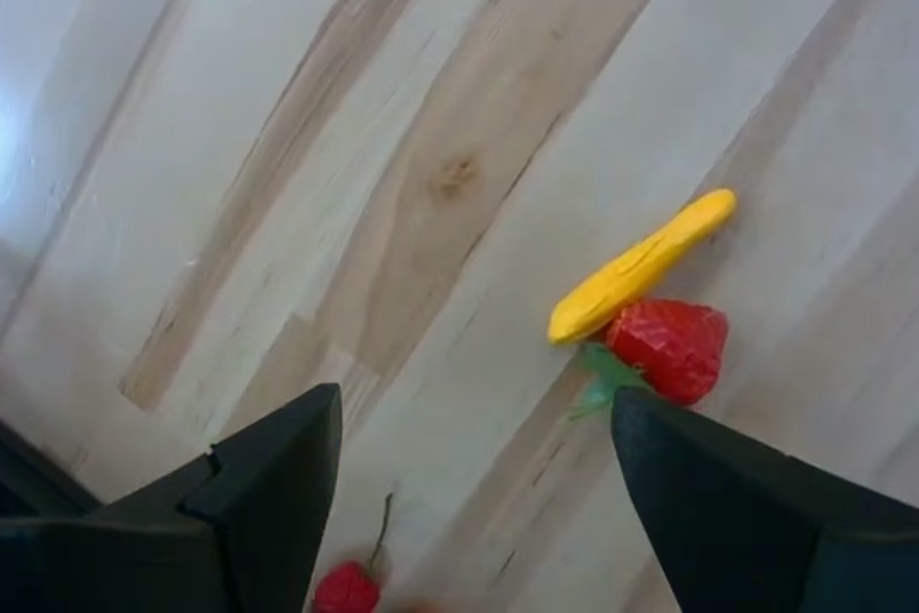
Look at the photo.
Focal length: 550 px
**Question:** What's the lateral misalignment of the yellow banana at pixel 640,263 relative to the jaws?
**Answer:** right 5.2cm

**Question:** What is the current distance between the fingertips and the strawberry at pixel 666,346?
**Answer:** 6.9cm

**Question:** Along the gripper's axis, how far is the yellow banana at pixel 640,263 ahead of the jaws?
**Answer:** 6.1cm

